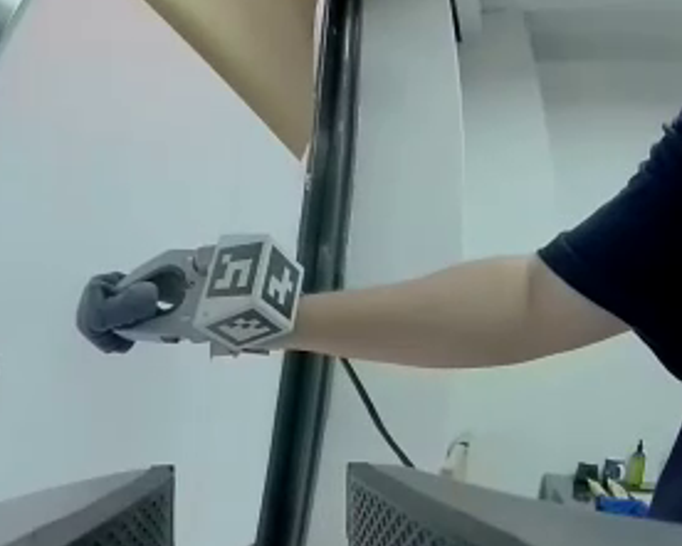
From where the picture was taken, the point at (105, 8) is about 338 millimeters away.
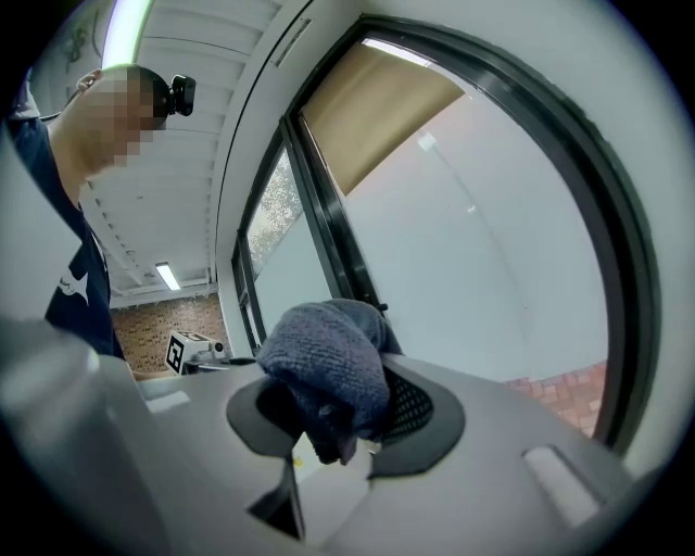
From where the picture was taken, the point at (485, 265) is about 358 millimeters away.
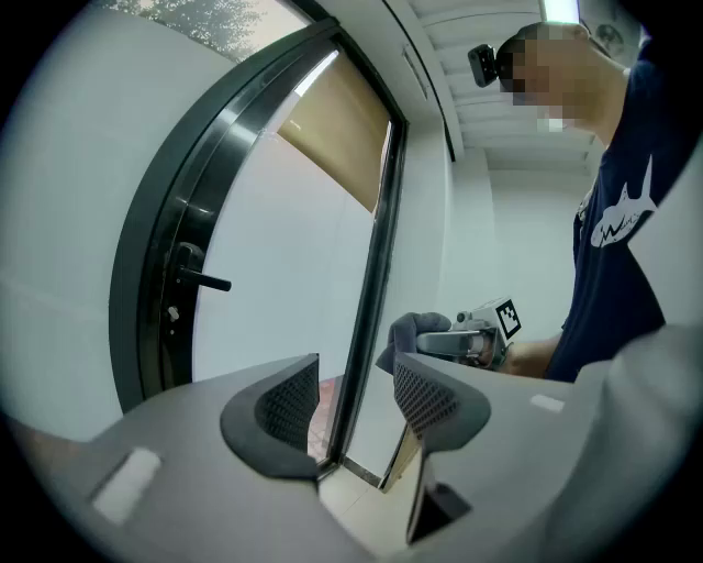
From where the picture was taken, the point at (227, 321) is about 375 millimeters away.
